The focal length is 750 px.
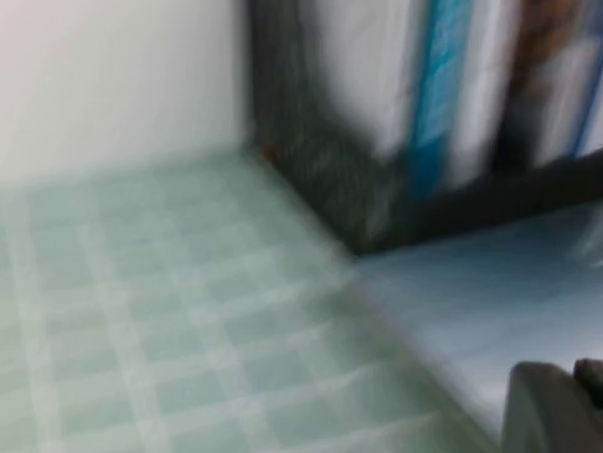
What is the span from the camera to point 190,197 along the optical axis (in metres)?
0.625

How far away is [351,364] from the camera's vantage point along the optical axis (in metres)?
0.456

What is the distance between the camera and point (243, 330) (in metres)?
0.481

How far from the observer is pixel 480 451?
400mm

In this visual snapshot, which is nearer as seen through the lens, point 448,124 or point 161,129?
point 448,124

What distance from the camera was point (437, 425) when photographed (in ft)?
1.363

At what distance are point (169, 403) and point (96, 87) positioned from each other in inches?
11.87

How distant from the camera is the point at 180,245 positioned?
566 millimetres

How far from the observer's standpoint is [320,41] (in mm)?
482

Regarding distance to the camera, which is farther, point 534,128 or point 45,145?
point 45,145

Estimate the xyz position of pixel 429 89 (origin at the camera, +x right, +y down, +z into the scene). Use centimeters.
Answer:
(7.0, -7.5, 41.9)

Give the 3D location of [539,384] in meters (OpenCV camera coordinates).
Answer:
(0.033, 0.022, 0.106)

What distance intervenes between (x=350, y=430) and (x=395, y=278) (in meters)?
0.094

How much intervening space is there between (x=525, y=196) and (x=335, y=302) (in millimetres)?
139

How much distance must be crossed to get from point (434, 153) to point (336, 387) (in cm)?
14.8

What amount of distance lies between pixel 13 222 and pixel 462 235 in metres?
0.347

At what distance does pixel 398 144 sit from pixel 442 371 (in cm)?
13.4

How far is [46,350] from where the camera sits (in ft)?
1.527

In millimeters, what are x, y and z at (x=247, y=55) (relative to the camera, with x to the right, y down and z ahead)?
(-46, -147, 648)

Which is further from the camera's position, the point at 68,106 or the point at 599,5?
the point at 68,106

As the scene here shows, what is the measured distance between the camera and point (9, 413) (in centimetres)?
41.9
